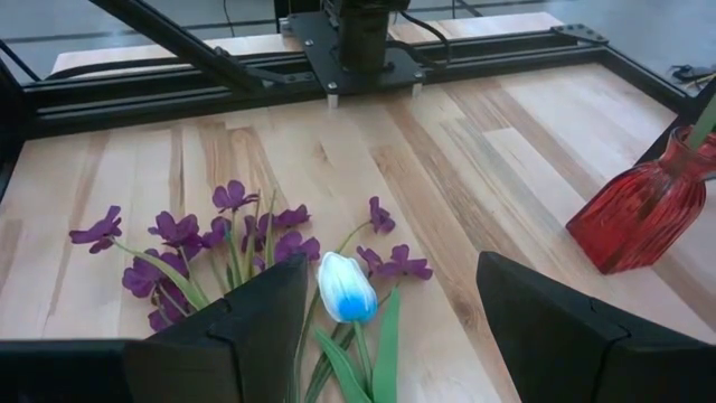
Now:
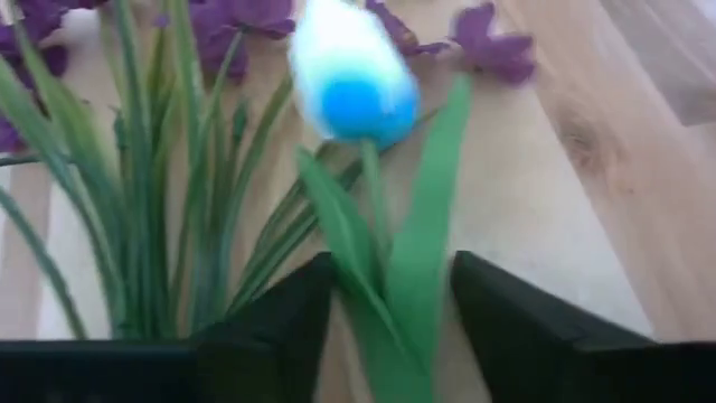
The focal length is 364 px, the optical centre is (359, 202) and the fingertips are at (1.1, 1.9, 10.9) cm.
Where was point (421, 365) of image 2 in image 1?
out of view
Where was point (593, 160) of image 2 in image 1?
[471, 320]
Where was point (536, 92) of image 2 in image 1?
[440, 283]
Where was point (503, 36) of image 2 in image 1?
[415, 259]
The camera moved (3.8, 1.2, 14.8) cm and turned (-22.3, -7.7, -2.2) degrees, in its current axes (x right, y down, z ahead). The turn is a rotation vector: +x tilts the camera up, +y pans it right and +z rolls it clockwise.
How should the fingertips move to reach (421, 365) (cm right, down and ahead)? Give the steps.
Same point in image 1: out of view, so can't triangulate
Depth by eye ≈ 9.2 cm
Right of the camera = (x - centre x) · depth / focal length = (421 - 359) · 9.2 / 364 = 1.6 cm
Down from the camera = (y - centre y) · depth / focal length = (365 - 202) · 9.2 / 364 = 4.1 cm
From the fingertips = (right, down, depth) - fingertips = (1.6, 4.1, 9.2) - (1.1, 1.9, 10.9) = (0.5, 2.2, -1.7) cm
If I closed now, would that point be between the fingertips? maybe
